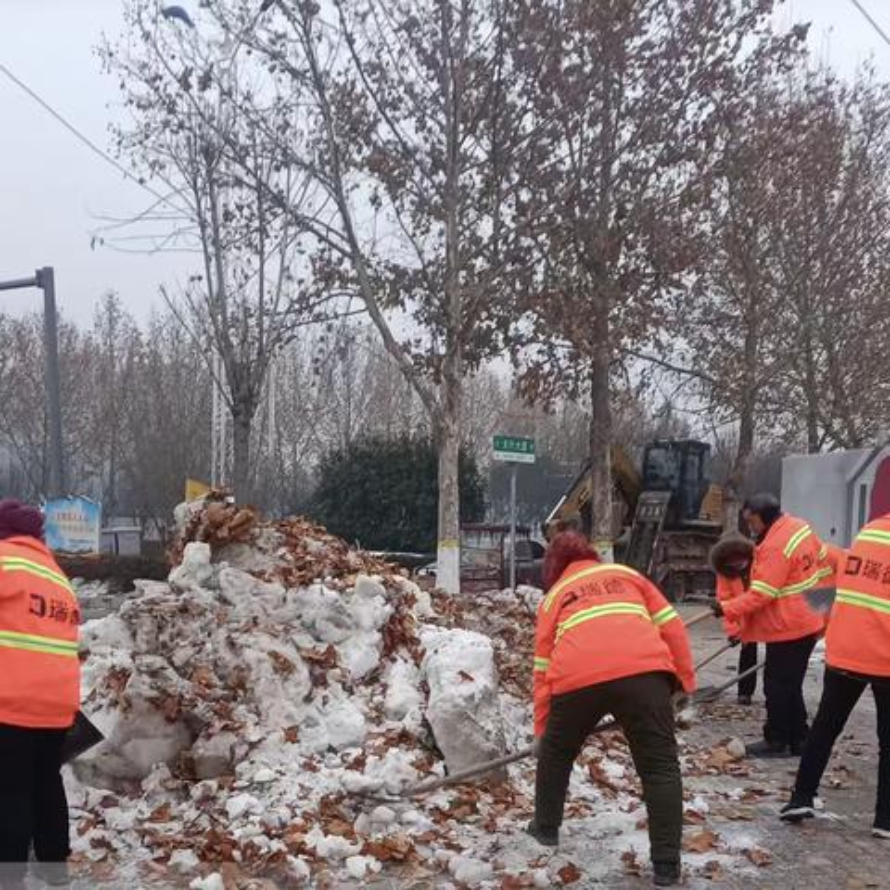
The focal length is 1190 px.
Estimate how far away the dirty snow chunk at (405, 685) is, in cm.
699.6
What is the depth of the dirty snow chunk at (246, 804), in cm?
577.3
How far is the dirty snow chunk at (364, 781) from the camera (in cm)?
601.2
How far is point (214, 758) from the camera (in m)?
6.21
